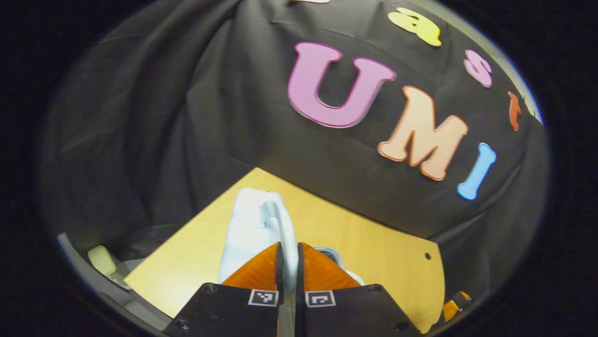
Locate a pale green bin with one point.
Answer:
(102,259)

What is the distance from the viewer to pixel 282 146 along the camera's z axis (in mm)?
656

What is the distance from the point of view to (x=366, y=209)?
2.211 feet

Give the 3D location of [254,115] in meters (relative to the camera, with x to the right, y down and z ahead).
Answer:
(-0.170, -0.233, 0.620)

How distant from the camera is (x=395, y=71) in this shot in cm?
40.4

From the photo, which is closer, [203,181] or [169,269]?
[169,269]

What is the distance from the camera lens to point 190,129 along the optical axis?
670 mm

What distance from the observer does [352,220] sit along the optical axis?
0.657 m

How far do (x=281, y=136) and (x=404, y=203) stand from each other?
23.17 inches

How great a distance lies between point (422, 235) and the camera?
2.123ft

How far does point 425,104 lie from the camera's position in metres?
0.423

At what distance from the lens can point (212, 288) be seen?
0.059 m

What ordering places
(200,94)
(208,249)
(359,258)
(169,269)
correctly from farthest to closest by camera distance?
(200,94), (359,258), (208,249), (169,269)

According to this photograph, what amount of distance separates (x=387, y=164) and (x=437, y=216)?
425mm

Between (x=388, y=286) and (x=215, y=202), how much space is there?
68.5 centimetres

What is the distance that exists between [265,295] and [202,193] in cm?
99.6

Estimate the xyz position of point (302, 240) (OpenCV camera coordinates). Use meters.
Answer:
(0.012, 0.257, 0.500)

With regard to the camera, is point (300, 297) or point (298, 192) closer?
point (300, 297)
